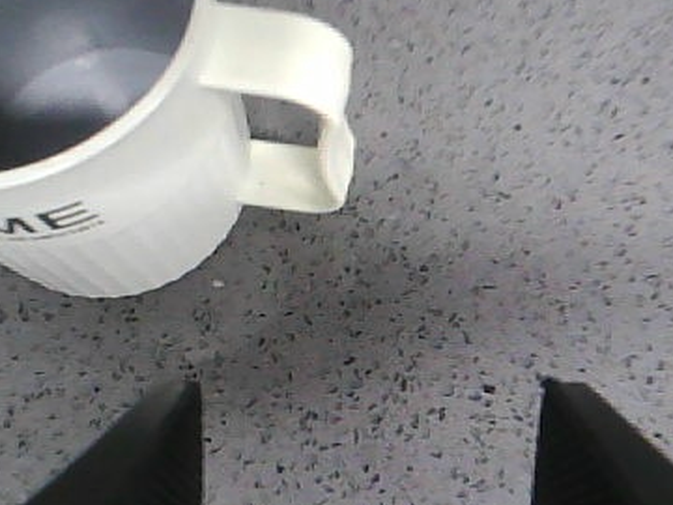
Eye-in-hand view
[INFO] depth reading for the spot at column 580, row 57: 11 inches
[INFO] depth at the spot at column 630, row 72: 10 inches
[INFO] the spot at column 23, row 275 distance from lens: 9 inches
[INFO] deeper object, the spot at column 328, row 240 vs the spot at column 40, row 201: The spot at column 328, row 240
